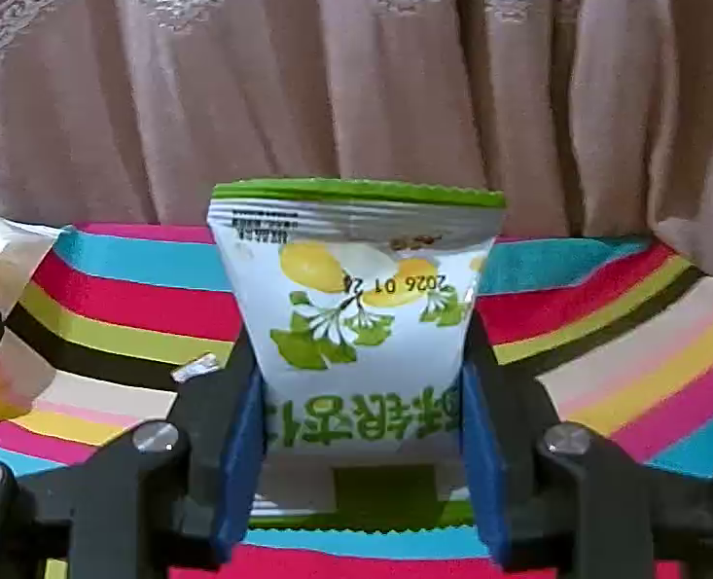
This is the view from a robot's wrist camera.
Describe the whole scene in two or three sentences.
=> A gripper with black and blue jaws holds a small white and green packet printed with yellow fruit and green leaves. Behind it is a surface covered in colourful stripes, with a pinkish-beige draped fabric at the back. Part of another pale wrapper or packet shows at the left edge.
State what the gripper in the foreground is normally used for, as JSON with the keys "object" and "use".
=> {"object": "gripper", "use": "grasping and holding objects"}
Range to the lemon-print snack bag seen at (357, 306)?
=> 4.1 in
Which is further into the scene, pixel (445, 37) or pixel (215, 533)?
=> pixel (445, 37)
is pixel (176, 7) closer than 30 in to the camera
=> yep
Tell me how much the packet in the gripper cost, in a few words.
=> Can't tell from the photo.
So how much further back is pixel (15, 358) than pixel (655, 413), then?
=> 7.3 in
